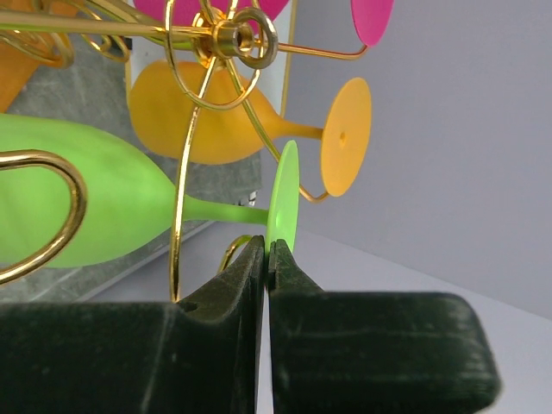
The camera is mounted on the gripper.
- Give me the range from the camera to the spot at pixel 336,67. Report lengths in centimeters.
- ~54.1 cm
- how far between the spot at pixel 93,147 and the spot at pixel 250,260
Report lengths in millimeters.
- ~105 mm
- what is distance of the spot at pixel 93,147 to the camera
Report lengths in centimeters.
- ~16.2 cm
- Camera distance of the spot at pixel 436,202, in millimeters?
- ~525 mm
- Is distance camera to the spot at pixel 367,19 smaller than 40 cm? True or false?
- true
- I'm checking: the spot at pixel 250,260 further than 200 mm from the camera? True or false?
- false
